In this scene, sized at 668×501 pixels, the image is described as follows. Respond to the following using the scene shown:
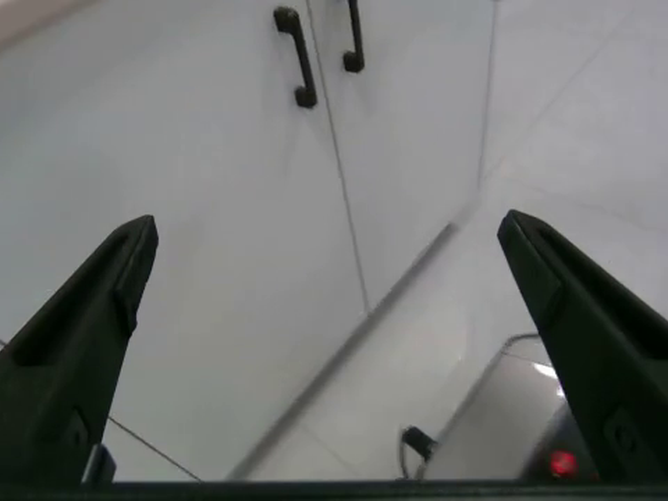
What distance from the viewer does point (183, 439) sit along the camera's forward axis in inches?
22.32

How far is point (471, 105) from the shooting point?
817 mm

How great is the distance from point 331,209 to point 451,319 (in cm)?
45.7

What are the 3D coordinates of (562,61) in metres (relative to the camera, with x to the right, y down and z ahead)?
(0.689, -0.571, 1.438)

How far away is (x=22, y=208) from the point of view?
0.32 meters

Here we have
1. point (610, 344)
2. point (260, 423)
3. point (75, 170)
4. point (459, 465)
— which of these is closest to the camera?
point (610, 344)

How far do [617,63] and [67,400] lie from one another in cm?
169.4

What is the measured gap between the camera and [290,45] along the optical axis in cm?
45.9

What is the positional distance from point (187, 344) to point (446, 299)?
0.63 m

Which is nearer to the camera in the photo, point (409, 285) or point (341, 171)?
point (341, 171)

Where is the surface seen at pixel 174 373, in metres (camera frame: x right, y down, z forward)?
(-0.183, 0.141, 0.509)

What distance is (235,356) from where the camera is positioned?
0.59 metres

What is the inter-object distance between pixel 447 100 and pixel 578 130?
68.7 cm

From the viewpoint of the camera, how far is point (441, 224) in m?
0.94

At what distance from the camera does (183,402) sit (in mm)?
540

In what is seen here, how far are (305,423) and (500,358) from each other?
1.276 feet

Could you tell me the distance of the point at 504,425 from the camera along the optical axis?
1.940 feet

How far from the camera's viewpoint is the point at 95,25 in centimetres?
31.0

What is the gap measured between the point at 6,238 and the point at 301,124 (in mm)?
314

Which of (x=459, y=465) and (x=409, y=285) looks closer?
(x=459, y=465)

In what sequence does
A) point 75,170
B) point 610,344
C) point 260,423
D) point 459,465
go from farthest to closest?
point 260,423 → point 459,465 → point 75,170 → point 610,344

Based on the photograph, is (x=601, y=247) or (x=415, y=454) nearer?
(x=415, y=454)

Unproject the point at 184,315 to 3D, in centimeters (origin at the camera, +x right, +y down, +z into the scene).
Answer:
(-16.3, 7.0, 48.6)
